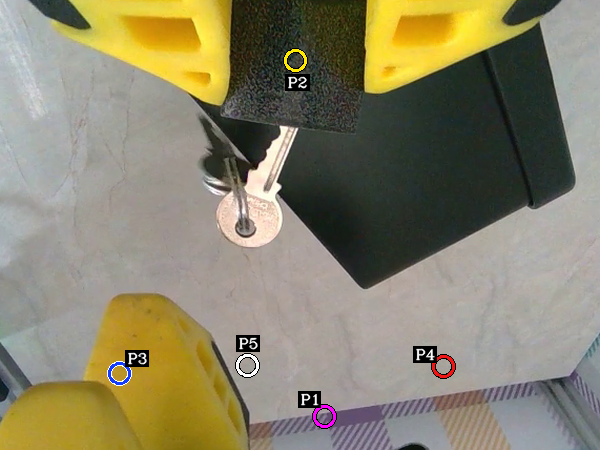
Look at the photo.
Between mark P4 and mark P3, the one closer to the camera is mark P3.
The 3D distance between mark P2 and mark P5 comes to 45cm.
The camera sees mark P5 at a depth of 48cm.
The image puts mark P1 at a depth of 65cm.
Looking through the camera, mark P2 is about 8cm away.
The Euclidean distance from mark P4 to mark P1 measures 22cm.
